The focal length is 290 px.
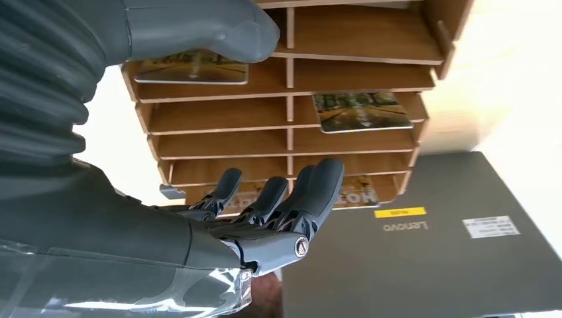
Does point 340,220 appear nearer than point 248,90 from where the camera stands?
No

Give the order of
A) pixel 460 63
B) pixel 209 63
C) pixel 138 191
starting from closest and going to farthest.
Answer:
pixel 209 63, pixel 460 63, pixel 138 191

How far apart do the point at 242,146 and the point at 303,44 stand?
0.09 meters

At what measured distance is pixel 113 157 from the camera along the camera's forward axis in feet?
1.33

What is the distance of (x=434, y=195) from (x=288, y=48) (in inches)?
14.18

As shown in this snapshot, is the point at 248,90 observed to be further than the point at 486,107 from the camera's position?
No

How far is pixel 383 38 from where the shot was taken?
0.599ft

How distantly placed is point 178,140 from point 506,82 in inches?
15.65

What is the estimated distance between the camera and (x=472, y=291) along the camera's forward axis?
334 millimetres

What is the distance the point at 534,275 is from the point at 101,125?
0.55m

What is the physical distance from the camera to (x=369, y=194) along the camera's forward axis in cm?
21.7

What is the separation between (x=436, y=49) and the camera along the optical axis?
0.18 m

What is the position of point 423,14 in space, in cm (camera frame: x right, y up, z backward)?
(10.0, 10.2, -19.6)

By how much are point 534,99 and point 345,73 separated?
36.4 centimetres

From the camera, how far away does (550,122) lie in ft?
1.42

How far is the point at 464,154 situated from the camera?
1.554 feet

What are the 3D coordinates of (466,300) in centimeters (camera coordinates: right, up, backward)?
(21.6, -16.0, -32.8)

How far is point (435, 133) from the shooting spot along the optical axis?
1.405 feet

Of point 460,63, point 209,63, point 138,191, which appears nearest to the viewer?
point 209,63

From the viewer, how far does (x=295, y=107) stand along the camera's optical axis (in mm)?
208

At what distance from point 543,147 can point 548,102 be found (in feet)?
0.46

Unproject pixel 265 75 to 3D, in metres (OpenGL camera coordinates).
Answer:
(-0.010, 0.059, -0.192)

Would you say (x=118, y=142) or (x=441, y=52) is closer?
(x=441, y=52)
